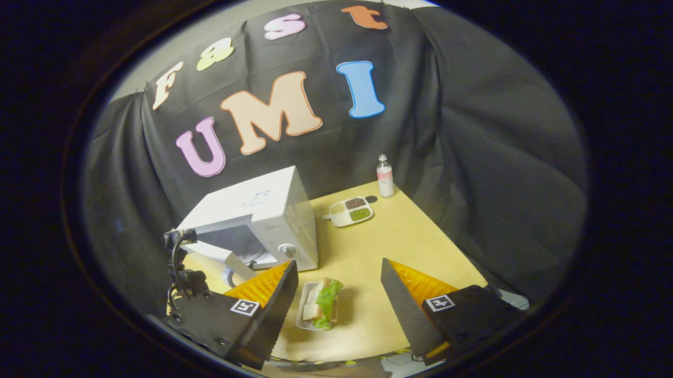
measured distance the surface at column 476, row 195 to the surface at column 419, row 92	60 cm
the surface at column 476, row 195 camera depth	58 cm
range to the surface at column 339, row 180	77 cm
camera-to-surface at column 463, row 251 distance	72 cm
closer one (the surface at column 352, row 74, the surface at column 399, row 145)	the surface at column 352, row 74
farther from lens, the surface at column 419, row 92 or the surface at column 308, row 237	the surface at column 419, row 92
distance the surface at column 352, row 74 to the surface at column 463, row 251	117 cm
